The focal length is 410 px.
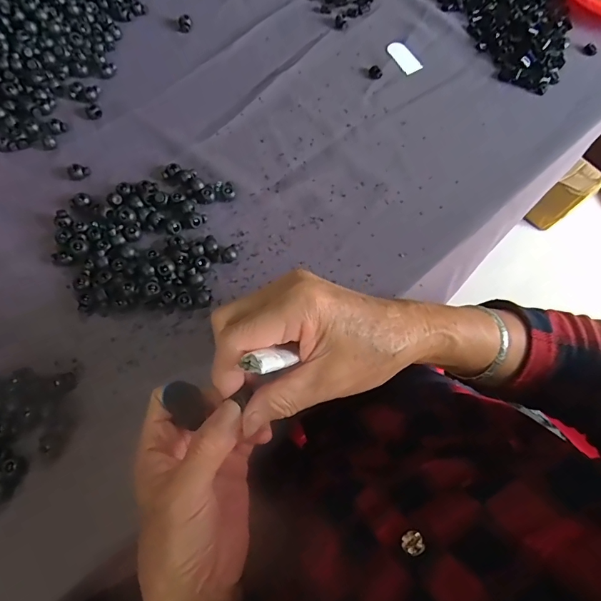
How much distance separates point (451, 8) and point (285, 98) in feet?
0.879

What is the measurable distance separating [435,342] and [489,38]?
1.509ft

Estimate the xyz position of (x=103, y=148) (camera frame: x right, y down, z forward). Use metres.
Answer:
(-0.206, -0.160, 0.429)

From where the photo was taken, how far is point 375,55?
49.7cm

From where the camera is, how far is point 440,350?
25.6cm

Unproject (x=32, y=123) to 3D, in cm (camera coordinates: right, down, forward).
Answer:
(-28.2, -18.7, 43.2)

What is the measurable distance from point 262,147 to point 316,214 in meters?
0.101

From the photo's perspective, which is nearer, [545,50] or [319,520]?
[319,520]

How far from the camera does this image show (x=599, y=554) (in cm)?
18.8

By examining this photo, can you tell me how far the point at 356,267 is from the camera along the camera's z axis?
395 millimetres

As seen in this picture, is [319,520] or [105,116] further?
[105,116]

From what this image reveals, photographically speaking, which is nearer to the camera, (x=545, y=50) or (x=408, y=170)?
(x=408, y=170)

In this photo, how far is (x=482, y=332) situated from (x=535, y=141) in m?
0.304

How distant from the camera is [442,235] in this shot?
41.2 cm

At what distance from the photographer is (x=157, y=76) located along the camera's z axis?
18.74 inches

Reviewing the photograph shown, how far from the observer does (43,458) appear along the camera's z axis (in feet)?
1.040

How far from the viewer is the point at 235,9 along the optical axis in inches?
20.35

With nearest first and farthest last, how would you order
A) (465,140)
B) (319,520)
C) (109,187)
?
(319,520) < (109,187) < (465,140)

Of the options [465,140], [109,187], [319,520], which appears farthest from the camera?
[465,140]

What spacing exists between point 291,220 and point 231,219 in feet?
0.195

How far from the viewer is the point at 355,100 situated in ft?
1.546

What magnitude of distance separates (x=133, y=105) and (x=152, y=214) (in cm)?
15.2

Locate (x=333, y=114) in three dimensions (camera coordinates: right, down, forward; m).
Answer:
(0.038, -0.210, 0.463)
